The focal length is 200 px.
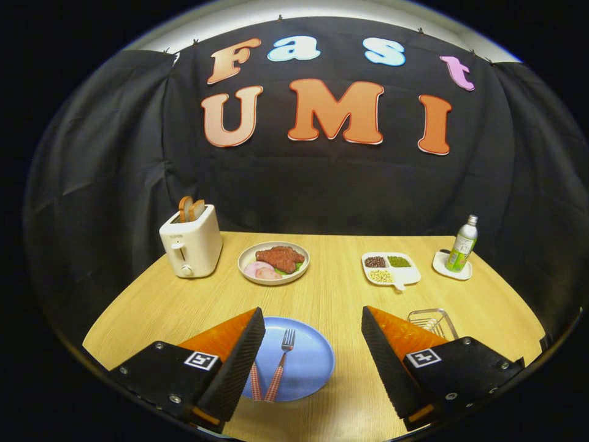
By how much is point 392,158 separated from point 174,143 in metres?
1.137

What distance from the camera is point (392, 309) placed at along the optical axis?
360 mm

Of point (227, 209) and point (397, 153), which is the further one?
point (227, 209)

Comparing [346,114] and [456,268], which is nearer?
[456,268]

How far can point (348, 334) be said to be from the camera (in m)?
0.315

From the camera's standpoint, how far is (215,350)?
7.8cm

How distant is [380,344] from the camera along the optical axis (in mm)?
85

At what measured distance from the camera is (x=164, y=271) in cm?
53.7

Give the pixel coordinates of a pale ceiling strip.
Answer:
(296, 9)

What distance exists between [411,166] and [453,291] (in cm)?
59.2

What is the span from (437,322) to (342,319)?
21.1 centimetres

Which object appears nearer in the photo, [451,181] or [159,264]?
[159,264]

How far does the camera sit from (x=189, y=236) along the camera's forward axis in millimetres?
462

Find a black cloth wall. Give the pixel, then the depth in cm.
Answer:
(314, 184), 83.3 cm

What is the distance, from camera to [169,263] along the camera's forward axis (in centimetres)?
58.4

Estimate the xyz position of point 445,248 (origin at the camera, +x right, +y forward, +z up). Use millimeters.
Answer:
(552, 580, -110)

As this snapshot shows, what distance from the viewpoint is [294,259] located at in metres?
0.556

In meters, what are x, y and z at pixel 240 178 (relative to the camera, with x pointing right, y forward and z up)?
(-0.253, 0.900, 0.228)

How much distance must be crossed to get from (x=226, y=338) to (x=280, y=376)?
0.791 ft
